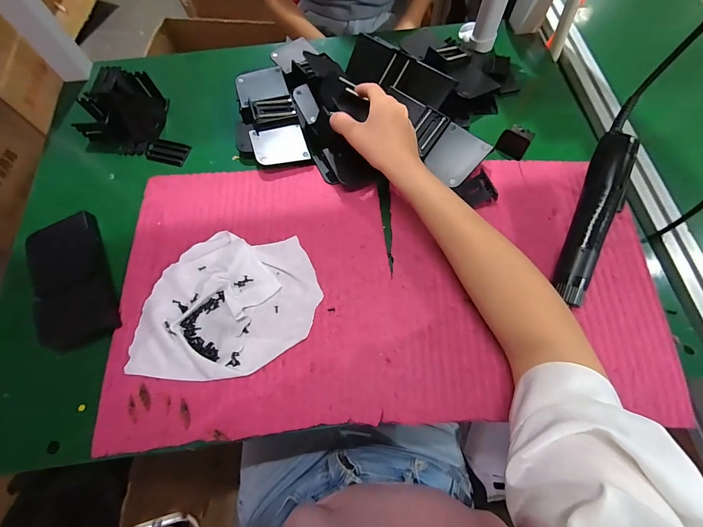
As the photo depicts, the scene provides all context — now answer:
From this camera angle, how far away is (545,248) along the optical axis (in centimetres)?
38.3

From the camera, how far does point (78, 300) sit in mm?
370

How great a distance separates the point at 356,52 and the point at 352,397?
48.6 centimetres

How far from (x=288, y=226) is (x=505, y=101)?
0.384 meters

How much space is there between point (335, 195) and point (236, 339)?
0.706 feet

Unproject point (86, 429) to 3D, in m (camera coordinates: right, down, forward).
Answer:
(-0.273, 0.171, 0.329)

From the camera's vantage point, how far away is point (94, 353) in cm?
36.0

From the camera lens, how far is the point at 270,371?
0.340 meters

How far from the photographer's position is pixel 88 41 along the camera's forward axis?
5.194 ft

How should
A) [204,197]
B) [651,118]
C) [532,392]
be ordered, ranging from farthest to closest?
[651,118] → [204,197] → [532,392]

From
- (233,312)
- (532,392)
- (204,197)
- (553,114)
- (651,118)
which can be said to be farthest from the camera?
(651,118)

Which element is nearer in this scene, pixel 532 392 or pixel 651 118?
pixel 532 392

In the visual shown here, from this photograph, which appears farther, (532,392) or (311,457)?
(311,457)

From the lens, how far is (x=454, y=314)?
0.361 meters

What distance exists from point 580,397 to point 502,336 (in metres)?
0.086

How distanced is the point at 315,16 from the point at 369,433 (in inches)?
36.86

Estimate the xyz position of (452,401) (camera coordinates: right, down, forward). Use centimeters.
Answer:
(10.5, 14.3, 33.2)

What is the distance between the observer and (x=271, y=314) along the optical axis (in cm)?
36.4

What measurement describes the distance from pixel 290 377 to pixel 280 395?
19 mm

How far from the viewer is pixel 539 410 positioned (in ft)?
0.781

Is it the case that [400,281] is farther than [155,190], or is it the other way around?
[155,190]

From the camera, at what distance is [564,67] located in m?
0.523

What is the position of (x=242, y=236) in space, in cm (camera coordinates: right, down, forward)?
(-13.6, -3.4, 40.1)
